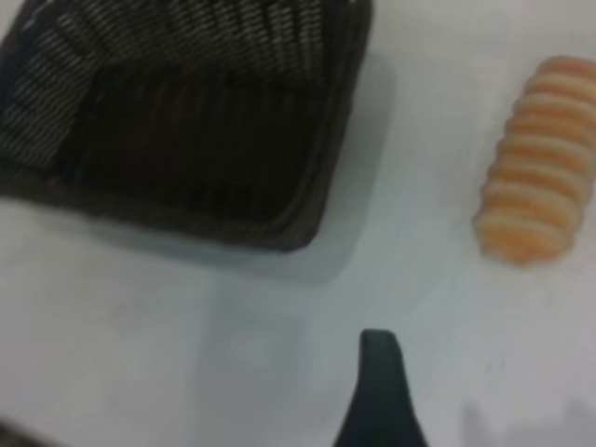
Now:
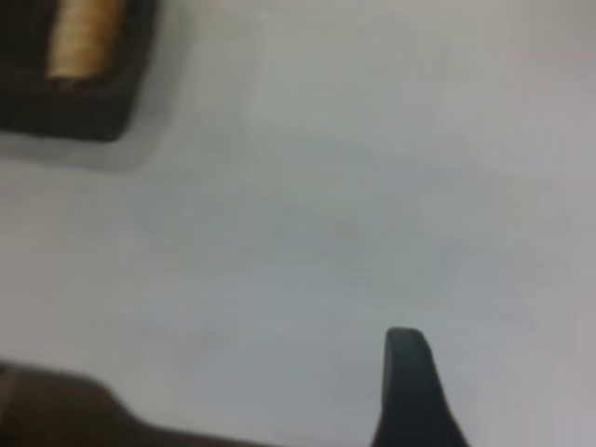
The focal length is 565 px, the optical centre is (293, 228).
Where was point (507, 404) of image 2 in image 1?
out of view
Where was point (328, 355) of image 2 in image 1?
out of view
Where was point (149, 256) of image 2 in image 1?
[341, 399]
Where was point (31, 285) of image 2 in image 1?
[220, 418]
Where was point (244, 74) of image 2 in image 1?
[462, 155]
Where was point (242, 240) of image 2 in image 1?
[453, 392]
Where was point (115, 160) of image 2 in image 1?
[306, 271]
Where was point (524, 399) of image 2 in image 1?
out of view
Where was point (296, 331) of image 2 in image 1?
out of view
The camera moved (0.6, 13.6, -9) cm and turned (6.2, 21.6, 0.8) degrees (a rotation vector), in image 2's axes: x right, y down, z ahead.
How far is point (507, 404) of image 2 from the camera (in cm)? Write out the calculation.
In image 1: out of view, so can't triangulate
Depth by eye: about 41.1 cm
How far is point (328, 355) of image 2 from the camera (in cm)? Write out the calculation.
In image 1: out of view, so can't triangulate
Depth by eye: about 42.1 cm
